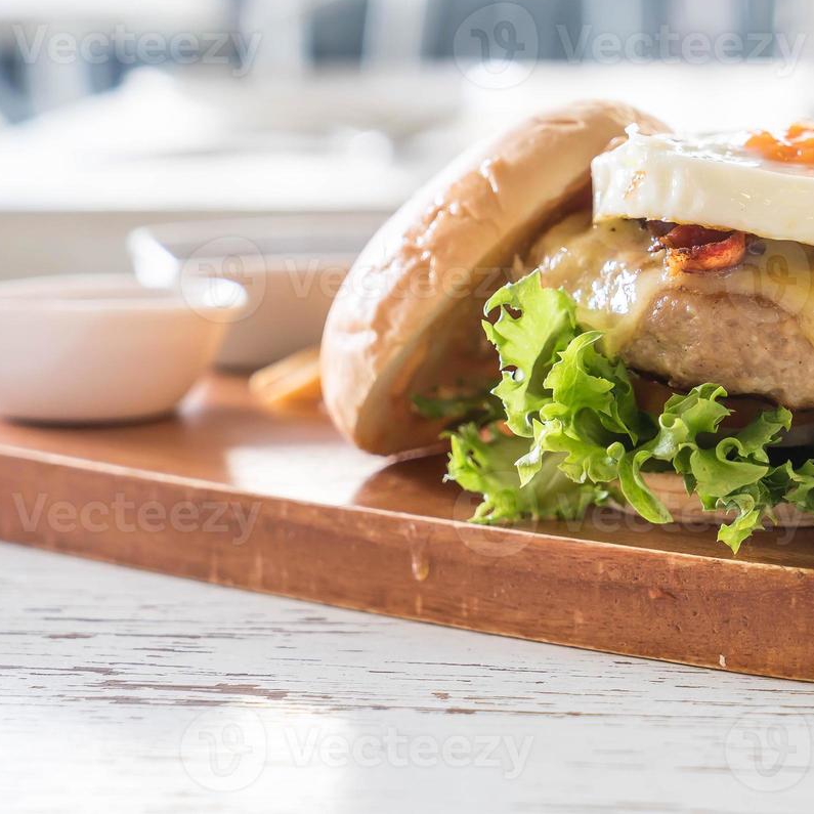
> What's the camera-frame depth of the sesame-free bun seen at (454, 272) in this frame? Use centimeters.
Estimated at 45.9 cm.
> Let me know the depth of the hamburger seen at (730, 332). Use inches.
About 17.1 in from the camera.
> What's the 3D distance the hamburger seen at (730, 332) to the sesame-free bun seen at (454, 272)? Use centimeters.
Roughly 6.2 cm in a straight line.
